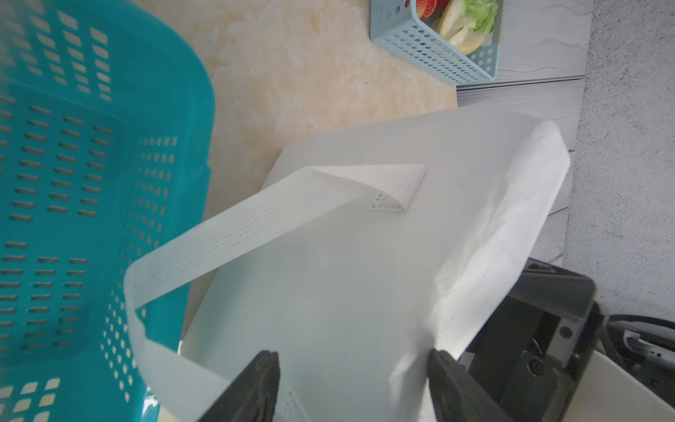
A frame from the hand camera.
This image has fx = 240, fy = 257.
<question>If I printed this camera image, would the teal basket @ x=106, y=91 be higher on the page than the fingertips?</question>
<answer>Yes</answer>
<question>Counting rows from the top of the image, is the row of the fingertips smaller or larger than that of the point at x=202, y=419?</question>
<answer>Smaller</answer>
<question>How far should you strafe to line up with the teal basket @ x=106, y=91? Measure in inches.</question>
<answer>6.5in to the left</answer>
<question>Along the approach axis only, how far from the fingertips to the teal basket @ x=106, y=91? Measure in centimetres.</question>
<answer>Roughly 12.2cm</answer>
